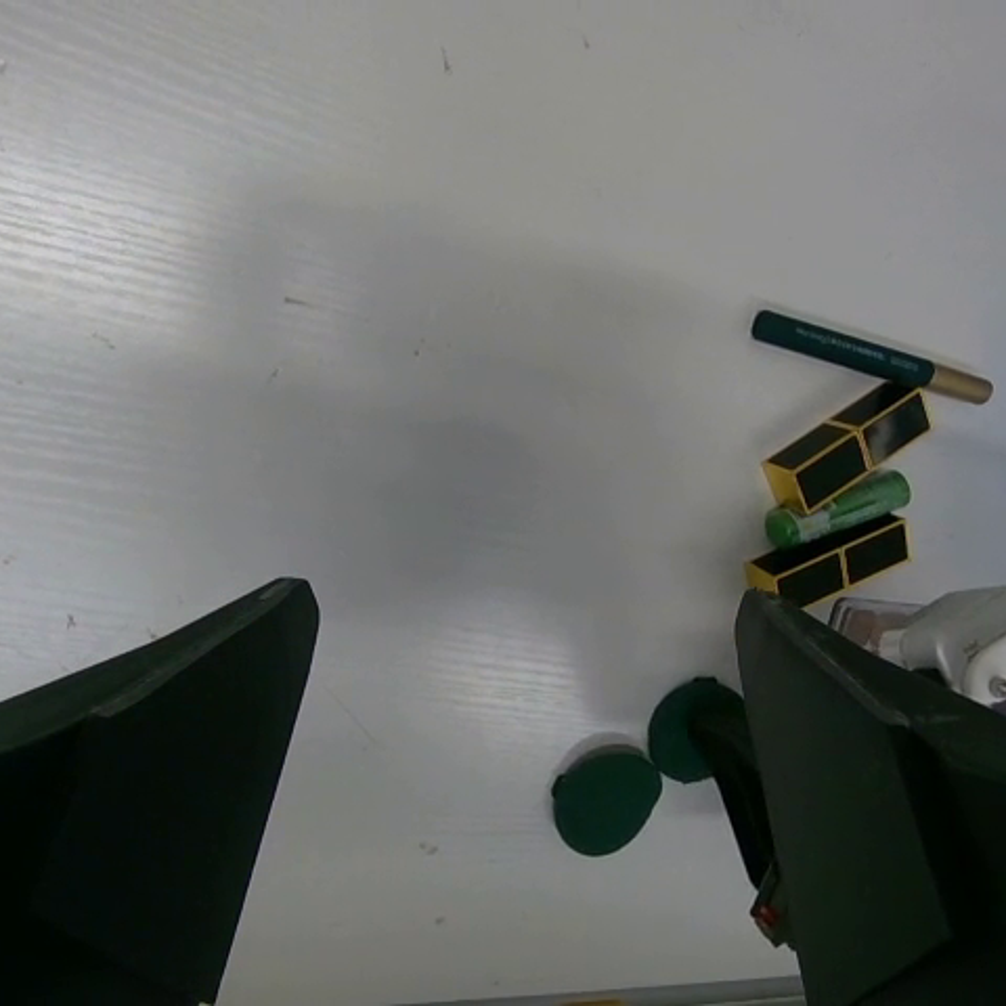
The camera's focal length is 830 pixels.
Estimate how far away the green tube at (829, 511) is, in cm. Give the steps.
Physical span: about 7.1 cm
Endpoints: (768, 533), (909, 484)
Span in pixels = sqrt((909 - 768)^2 + (533 - 484)^2) = 149 px
Depth = focal length * physical span / span in pixels = 830 * 7.1 / 149 = 39.6 cm
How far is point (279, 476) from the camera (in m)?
0.29
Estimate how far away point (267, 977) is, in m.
0.35
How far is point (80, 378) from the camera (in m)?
0.27
